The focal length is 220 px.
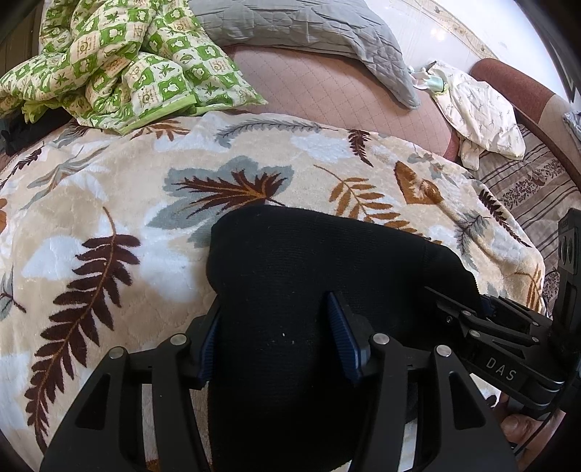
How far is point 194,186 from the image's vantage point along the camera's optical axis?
0.21 metres

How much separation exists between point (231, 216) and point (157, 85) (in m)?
0.30

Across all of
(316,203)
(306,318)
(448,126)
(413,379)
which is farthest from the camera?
(448,126)

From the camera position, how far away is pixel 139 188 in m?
0.20

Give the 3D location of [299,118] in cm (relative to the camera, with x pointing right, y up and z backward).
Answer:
(4.3, 24.8, -42.1)

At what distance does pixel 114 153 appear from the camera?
0.646 feet

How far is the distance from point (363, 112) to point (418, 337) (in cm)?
49.5

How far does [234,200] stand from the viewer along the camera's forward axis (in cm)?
21.4

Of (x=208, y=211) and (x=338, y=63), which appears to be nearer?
(x=208, y=211)

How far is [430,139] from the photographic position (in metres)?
0.48

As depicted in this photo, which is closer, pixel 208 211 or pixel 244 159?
pixel 208 211

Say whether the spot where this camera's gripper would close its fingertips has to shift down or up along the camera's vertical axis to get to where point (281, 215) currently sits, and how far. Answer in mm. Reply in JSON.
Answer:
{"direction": "up", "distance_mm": 47}

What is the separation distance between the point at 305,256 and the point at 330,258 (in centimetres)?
1.6

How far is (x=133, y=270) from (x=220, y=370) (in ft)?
0.36

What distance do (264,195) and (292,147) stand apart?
12.2 cm

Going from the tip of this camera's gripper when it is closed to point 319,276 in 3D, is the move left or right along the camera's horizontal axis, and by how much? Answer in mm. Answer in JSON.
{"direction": "right", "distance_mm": 21}

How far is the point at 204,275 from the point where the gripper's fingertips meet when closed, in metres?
0.06

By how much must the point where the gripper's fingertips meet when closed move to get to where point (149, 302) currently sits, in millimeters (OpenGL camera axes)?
(-89, -10, -1)

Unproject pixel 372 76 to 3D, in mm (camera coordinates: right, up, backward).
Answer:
(215, 373, -386)

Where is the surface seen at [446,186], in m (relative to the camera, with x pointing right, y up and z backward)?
(0.355, 0.108, -0.368)

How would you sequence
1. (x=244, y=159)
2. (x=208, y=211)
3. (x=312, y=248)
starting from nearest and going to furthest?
(x=312, y=248)
(x=208, y=211)
(x=244, y=159)

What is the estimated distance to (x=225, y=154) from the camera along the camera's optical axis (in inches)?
10.46

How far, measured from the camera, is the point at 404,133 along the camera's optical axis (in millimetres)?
469

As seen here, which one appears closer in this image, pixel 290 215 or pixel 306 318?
pixel 306 318

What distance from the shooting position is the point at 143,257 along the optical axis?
0.494ft

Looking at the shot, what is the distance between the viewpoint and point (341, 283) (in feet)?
0.39

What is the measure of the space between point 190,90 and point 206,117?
65 millimetres
